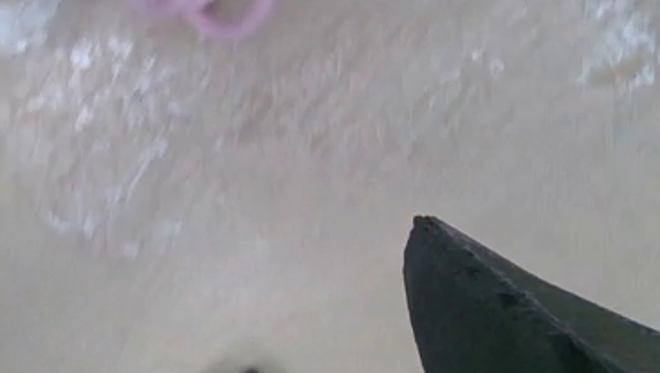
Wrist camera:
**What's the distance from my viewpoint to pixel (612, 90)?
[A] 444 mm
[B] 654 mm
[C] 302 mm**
C

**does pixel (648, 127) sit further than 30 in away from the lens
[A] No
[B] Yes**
A

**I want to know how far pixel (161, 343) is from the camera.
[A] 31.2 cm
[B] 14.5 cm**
A

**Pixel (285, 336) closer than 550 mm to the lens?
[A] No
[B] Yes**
B

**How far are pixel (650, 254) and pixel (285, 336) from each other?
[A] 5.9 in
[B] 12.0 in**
A

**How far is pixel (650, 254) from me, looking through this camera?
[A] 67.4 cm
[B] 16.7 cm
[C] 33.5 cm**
C

